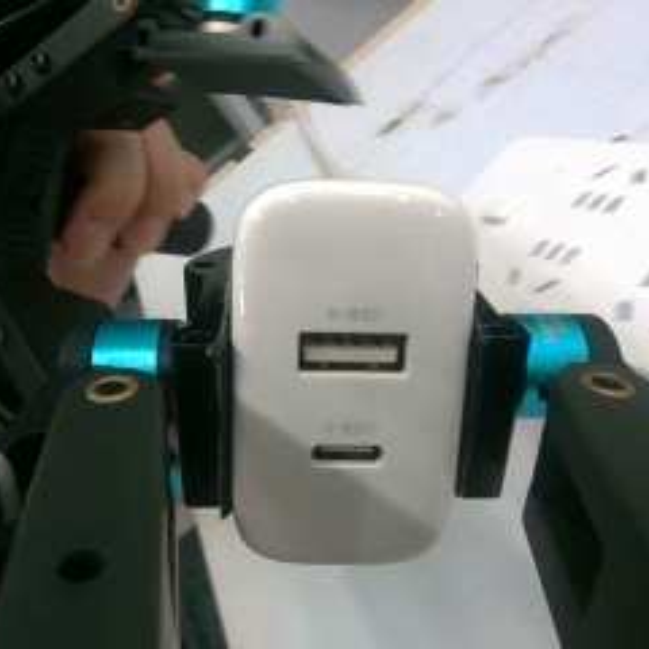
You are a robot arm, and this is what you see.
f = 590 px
[request] Quick one: depth of the charger?
A) 6 inches
B) 4 inches
[reply] B
[request] Would a 1.8 inches slot accommodate the charger widthwise?
A) No
B) Yes
[reply] B
